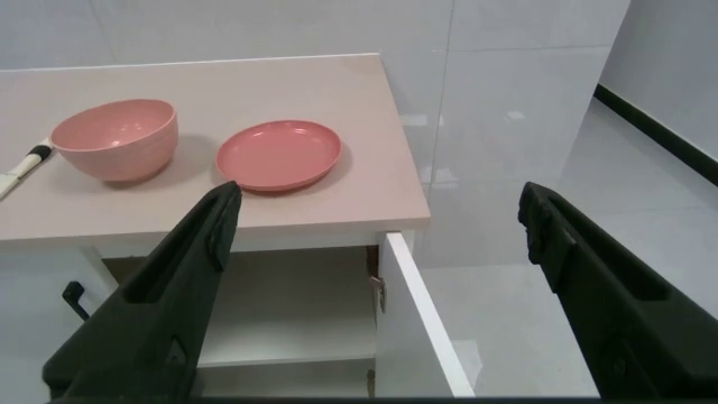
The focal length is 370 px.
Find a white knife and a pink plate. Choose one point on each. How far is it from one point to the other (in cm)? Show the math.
White knife: at (40, 152), depth ≈ 52.1 cm
Pink plate: at (281, 155), depth ≈ 50.1 cm
Gap in the image plane ≈ 35.1 cm
Depth gap = 52.1 − 50.1 = 2.0 cm
Distance = √(gap in the image plane² + depth gap²) = √(35.1² + 2.0²) = 35.2 cm
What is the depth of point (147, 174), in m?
0.469
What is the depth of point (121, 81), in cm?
73.4
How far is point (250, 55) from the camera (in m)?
0.856
